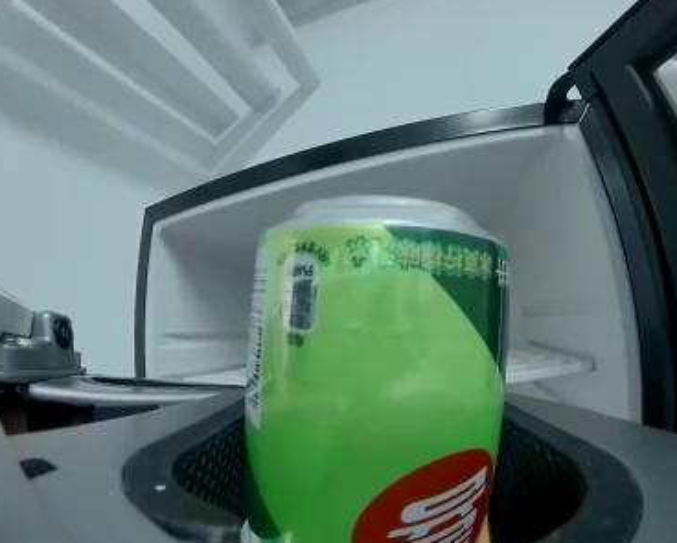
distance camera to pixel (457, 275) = 7.0 centimetres
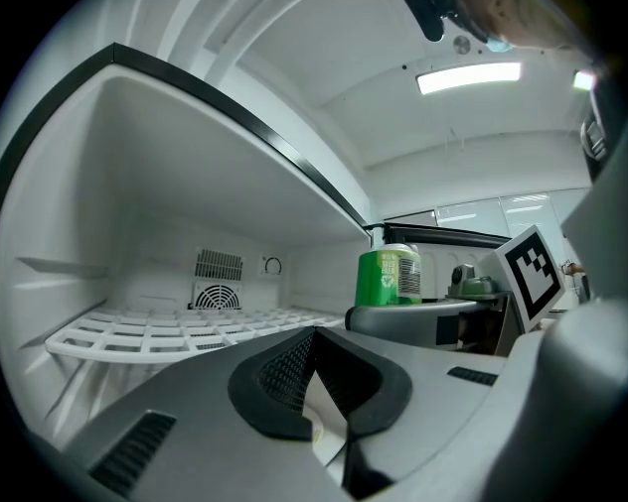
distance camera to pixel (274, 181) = 12.9 centimetres
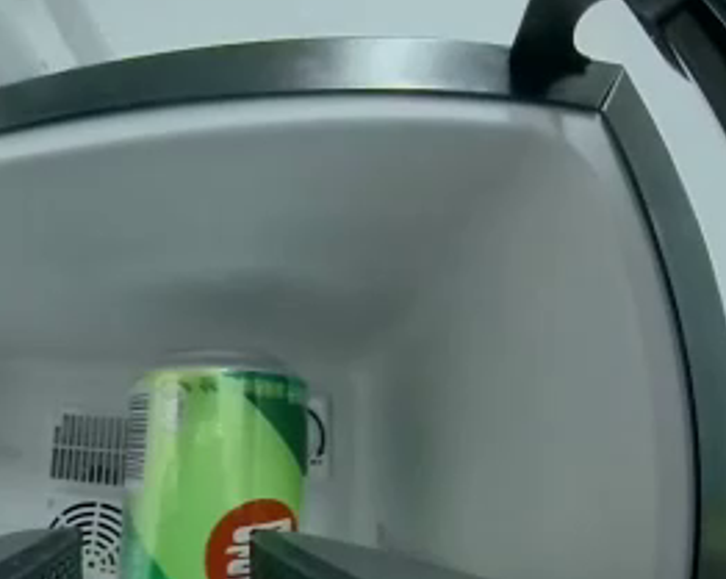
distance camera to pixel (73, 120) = 7.9 centimetres
